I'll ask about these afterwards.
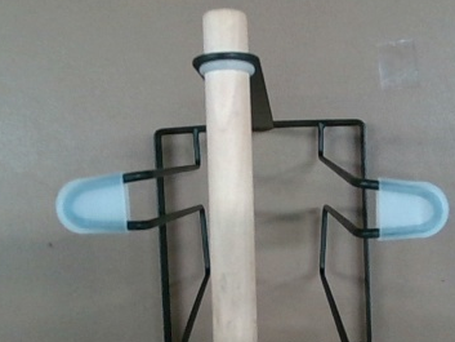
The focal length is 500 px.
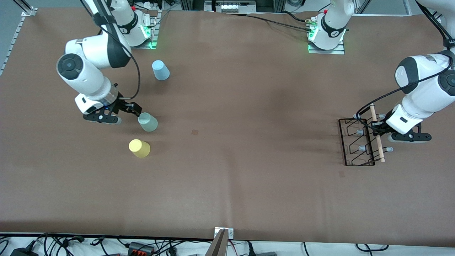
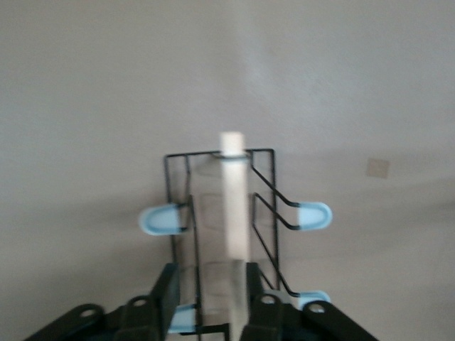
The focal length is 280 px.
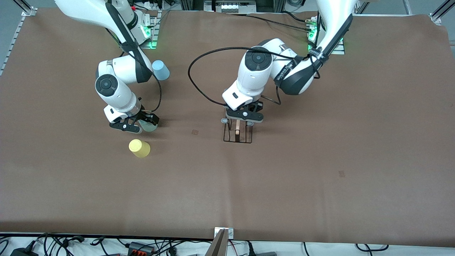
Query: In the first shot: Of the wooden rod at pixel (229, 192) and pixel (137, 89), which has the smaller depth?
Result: The wooden rod at pixel (229, 192).
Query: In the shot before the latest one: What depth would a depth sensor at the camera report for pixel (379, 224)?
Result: 36.2 cm.
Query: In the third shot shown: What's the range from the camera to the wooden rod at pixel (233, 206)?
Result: 17.5 cm.
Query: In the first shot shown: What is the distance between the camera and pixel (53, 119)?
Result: 33.6 cm.
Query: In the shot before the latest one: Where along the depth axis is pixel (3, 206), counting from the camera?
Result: 32.5 cm.
